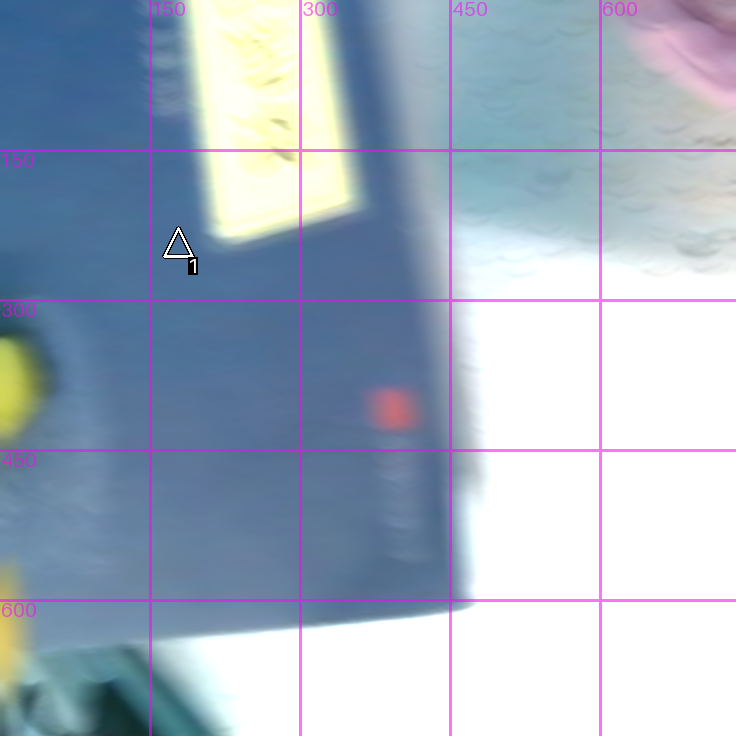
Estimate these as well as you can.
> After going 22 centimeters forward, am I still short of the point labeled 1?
No.
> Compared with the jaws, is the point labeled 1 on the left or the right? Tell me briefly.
That's left.
